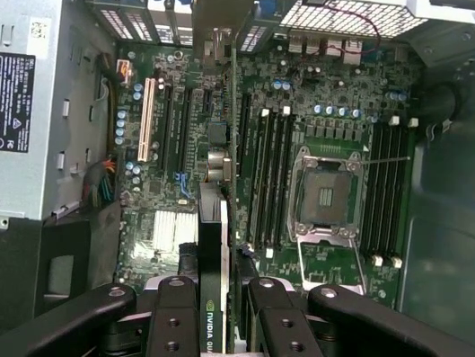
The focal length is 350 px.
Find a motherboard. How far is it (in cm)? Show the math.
Position in the image: (323, 127)
Endpoints: (116, 157), (408, 176)
Size in the image = √((408 − 116)² + (176 − 157)²) = 293 px
Actual size ≈ 31.1 cm
Distance from the camera = focal length × actual size / size in the image = 350 × 31.1 / 293 = 37.2 cm
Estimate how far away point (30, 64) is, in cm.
23.0
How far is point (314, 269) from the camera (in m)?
0.380
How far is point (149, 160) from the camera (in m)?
0.376
